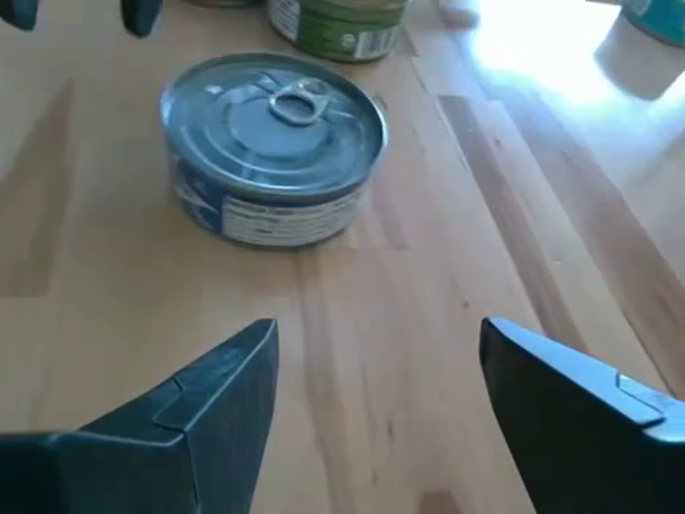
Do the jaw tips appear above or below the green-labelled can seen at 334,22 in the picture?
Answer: Below
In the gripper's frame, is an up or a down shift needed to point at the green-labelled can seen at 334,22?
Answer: Up
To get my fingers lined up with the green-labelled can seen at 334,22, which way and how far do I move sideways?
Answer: Left: 1.6 cm
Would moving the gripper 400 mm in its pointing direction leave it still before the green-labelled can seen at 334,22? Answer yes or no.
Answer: No
